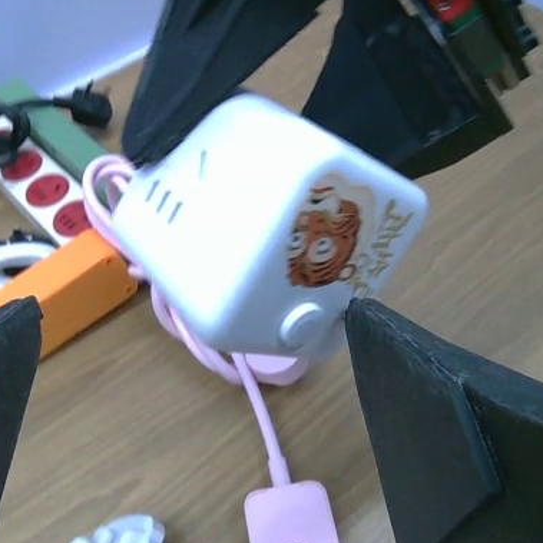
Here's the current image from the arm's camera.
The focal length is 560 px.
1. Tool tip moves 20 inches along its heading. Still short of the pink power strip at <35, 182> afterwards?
no
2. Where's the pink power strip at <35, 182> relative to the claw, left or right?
left
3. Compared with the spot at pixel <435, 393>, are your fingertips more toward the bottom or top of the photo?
top
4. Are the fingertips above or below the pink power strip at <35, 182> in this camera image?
below
